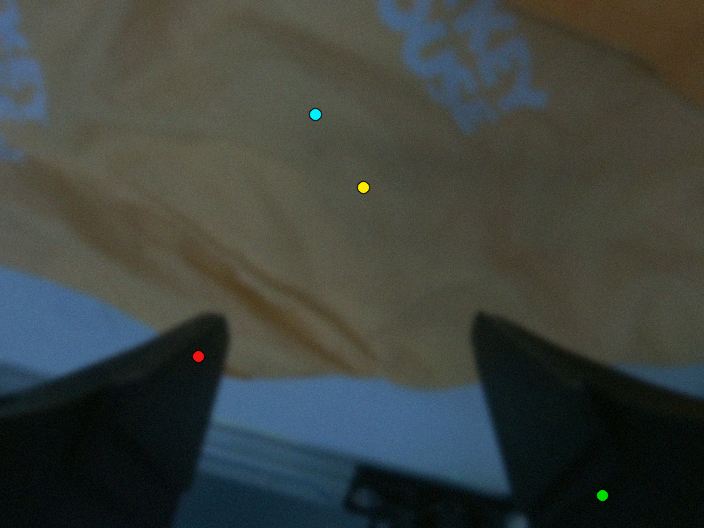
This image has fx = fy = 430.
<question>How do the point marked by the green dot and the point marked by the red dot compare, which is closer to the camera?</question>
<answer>point marked by the green dot</answer>
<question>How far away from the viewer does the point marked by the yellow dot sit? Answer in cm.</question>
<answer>22.8</answer>
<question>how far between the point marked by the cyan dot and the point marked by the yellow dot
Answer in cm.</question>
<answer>4.4</answer>
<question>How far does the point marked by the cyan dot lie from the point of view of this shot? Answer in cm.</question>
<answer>21.8</answer>
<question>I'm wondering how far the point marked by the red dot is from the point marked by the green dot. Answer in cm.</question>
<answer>10.1</answer>
